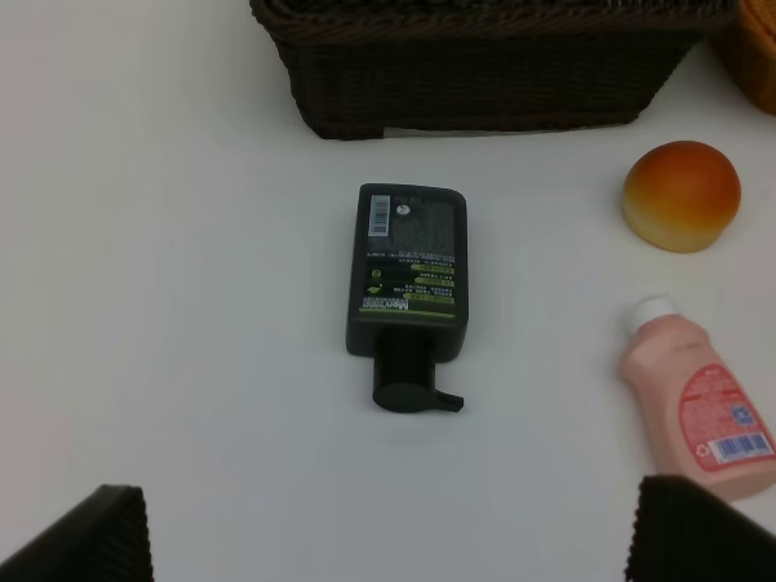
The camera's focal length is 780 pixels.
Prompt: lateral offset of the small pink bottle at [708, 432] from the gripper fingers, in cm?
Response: It comes to 15.9 centimetres right.

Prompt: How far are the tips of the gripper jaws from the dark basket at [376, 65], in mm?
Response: I estimate 390 millimetres.

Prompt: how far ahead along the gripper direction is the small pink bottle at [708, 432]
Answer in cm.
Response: About 22.1 centimetres along the axis.

